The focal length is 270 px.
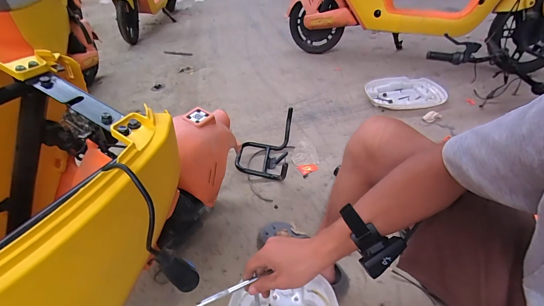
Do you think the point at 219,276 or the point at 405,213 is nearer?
the point at 405,213

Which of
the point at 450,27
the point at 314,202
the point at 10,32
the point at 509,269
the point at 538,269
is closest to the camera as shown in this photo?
the point at 538,269

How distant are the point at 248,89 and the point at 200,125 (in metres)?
0.970

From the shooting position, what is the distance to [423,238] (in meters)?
0.409

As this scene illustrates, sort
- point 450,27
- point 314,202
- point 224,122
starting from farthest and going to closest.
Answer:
point 450,27
point 314,202
point 224,122

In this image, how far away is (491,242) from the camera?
0.369 meters

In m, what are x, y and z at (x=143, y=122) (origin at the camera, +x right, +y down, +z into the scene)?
(-0.162, -0.038, 0.345)

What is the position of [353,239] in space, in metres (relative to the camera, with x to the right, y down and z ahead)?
(0.113, 0.120, 0.378)

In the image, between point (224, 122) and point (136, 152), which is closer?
point (136, 152)

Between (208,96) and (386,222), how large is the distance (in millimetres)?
1344

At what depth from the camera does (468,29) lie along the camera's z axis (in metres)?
1.456

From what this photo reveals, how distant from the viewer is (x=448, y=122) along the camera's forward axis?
1209 mm

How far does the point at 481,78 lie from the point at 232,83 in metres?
1.358

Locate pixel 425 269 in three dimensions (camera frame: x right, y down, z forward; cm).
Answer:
(23.2, 17.7, 41.3)

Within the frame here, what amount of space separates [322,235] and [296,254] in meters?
0.046

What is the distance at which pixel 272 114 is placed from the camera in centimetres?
137.0

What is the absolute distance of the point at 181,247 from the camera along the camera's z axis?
0.627 m

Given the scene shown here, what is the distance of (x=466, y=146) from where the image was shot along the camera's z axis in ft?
1.048

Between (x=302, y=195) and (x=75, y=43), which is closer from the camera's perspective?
(x=302, y=195)

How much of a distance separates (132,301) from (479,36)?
240.2cm

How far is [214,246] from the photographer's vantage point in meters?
0.823

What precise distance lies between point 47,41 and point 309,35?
1.535 m

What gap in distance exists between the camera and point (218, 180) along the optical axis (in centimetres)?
67.8
